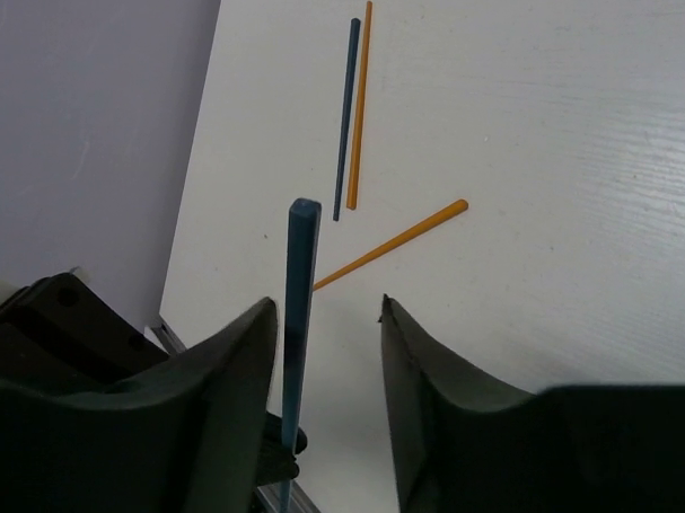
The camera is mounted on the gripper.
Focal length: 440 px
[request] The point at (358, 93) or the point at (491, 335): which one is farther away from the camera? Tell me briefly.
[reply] The point at (358, 93) is the more distant one.
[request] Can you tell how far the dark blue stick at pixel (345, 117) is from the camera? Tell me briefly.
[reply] Roughly 41 cm from the viewpoint.
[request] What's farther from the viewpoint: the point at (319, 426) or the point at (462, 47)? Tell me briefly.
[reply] It would be the point at (319, 426).
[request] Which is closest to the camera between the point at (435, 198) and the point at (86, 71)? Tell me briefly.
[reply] The point at (435, 198) is in front.
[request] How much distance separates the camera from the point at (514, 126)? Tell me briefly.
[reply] Maybe 29 cm.
